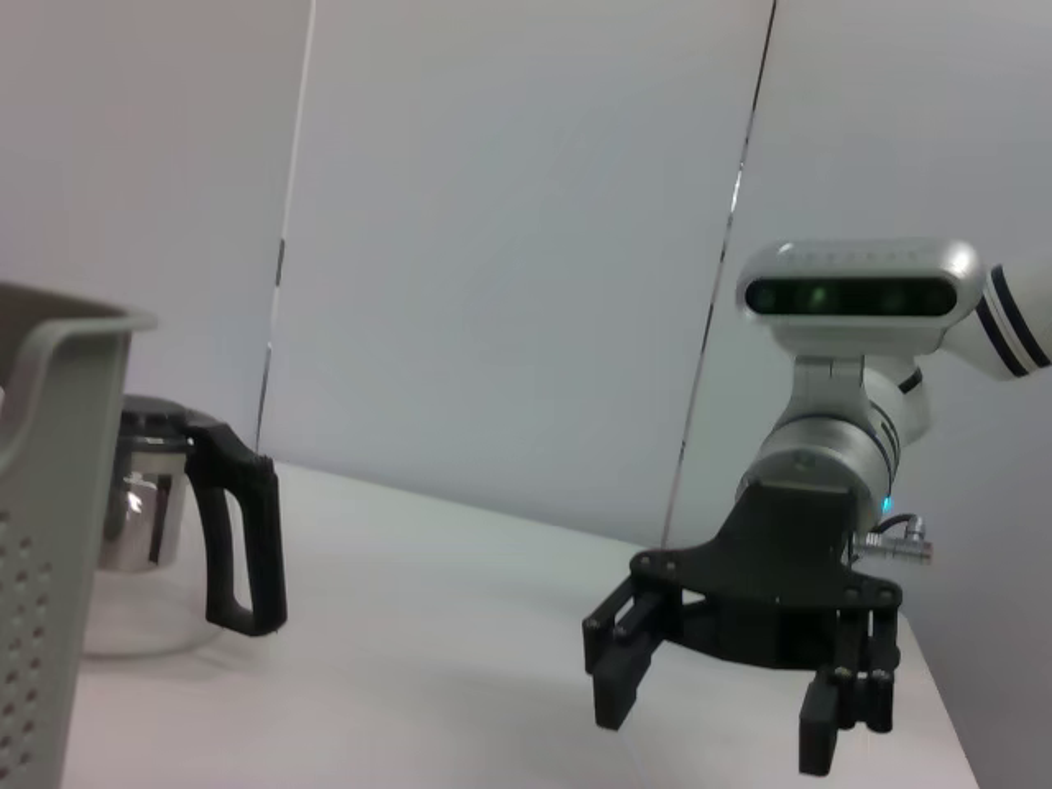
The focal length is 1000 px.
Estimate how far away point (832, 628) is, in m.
0.37
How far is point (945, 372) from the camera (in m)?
0.80
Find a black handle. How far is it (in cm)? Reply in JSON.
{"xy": [221, 464], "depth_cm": 50.1}
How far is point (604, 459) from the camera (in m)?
0.90
